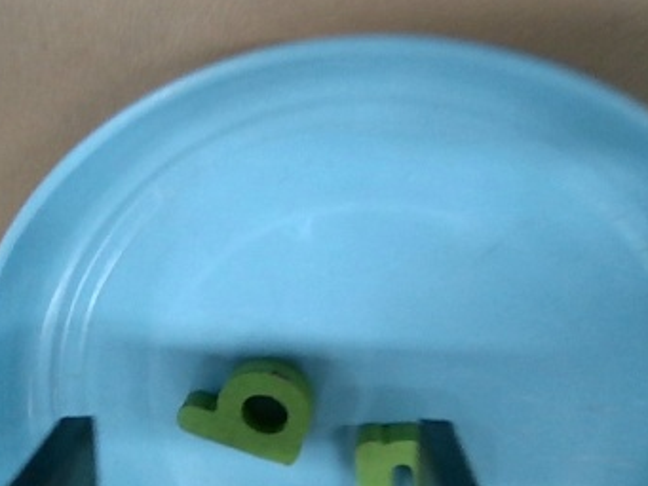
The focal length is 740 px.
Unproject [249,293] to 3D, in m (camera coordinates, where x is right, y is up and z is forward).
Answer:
(-0.019, -0.012, 0.186)

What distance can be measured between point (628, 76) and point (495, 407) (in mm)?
86

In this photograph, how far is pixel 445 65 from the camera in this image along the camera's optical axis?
5.74 inches

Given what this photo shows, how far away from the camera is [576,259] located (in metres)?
0.175

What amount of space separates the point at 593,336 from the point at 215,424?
0.313ft

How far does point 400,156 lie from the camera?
17.0 centimetres

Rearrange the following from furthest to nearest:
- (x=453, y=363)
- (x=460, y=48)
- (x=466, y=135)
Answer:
(x=453, y=363), (x=466, y=135), (x=460, y=48)

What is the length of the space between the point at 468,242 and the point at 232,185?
2.27 inches

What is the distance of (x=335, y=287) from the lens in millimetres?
184

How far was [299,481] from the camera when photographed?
0.202 m

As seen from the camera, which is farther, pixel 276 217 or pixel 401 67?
pixel 276 217

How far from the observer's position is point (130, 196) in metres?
0.173

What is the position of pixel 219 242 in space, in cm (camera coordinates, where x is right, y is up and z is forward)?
(-2.6, 0.0, 18.2)

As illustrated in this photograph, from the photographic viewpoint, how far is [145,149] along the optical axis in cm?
16.3

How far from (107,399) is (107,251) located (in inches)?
1.71

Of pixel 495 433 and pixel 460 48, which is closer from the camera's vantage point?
pixel 460 48

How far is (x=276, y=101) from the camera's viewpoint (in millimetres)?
161

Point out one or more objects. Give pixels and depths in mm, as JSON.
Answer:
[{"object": "blue plate", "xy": [542, 209], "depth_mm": 171}]
